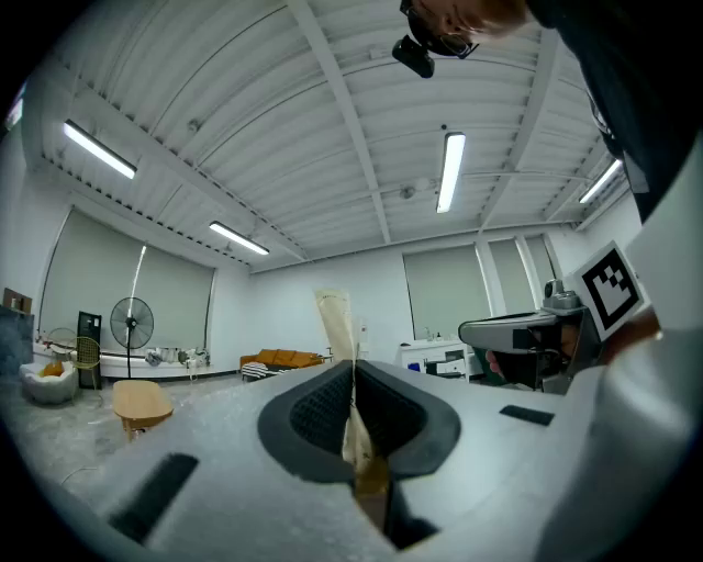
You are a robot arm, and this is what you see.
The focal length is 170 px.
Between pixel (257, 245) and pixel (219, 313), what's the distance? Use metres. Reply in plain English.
roughly 2.33 m
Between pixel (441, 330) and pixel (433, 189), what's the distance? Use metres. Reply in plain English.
roughly 2.54 m
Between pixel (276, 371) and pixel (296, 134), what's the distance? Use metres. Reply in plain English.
roughly 3.77 m
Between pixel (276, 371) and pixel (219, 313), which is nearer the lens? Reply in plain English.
The closer one is pixel (276, 371).
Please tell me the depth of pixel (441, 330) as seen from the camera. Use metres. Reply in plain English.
That's 2.92 m.
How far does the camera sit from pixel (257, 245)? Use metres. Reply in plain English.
About 2.73 m.
